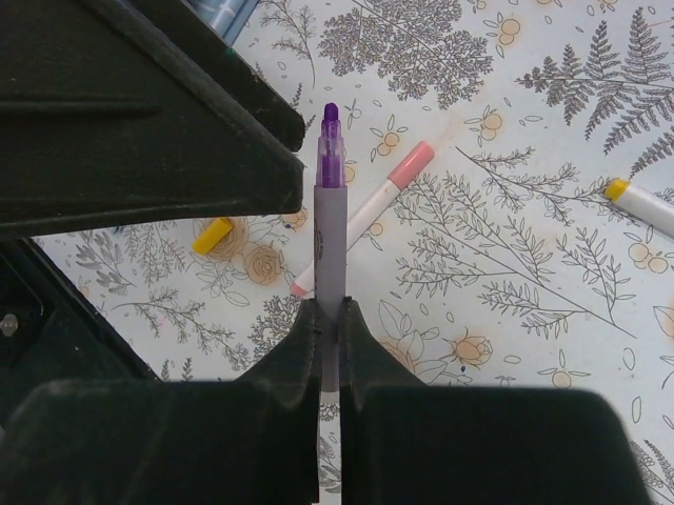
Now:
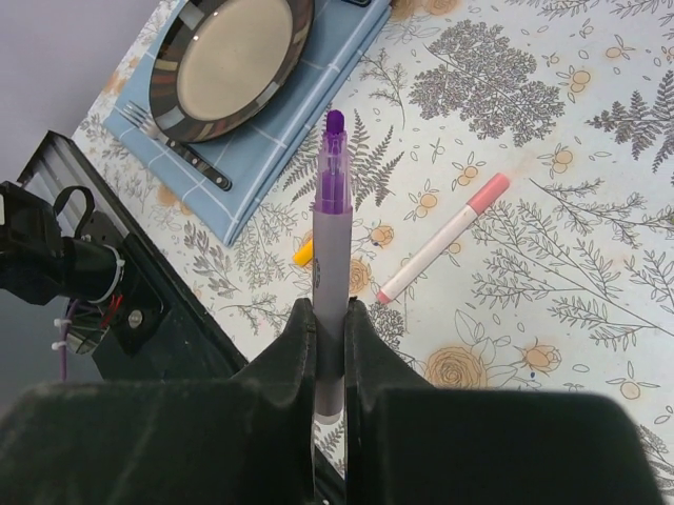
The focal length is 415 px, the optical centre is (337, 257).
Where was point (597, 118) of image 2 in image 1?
[528, 76]
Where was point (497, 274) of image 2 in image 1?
[423, 258]
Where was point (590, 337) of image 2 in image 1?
[522, 325]
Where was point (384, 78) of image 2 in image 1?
[289, 24]
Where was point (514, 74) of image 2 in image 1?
[437, 21]
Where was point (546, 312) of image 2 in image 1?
[476, 300]
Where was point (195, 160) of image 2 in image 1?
hidden
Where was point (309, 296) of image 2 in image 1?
[215, 289]
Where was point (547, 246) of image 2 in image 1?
[476, 225]
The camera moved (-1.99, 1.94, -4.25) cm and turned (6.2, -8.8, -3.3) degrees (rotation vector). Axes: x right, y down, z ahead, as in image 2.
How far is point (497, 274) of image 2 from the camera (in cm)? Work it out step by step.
Match in image 1: (423, 258)
Lens distortion: small
With the camera's turn undone = (423, 258) rotated by (-6.2, 8.8, 3.3) degrees = (492, 311)
Disparity in y = 311 - 274 = 37 px
Pixels from centre = 311 - 257 = 54 px
Depth = (focal length * move down - pixels from centre * move ahead) / disparity = (415 * 1.94 - 54 * (-4.25)) / 37 = (805.1 - (-229.5)) / 37 = 1034.6 / 37 = 28.0 cm
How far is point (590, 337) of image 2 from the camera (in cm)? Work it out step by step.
Match in image 1: (522, 325)
Lens distortion: small
With the camera's turn undone = (522, 325) rotated by (-6.2, 8.8, 3.3) degrees = (605, 394)
Disparity in y = 394 - 337 = 57 px
Pixels from centre = 394 - 257 = 137 px
Depth = (focal length * move down - pixels from centre * move ahead) / disparity = (415 * 1.94 - 137 * (-4.25)) / 57 = (805.1 - (-582.25)) / 57 = 1387.35 / 57 = 24.3 cm
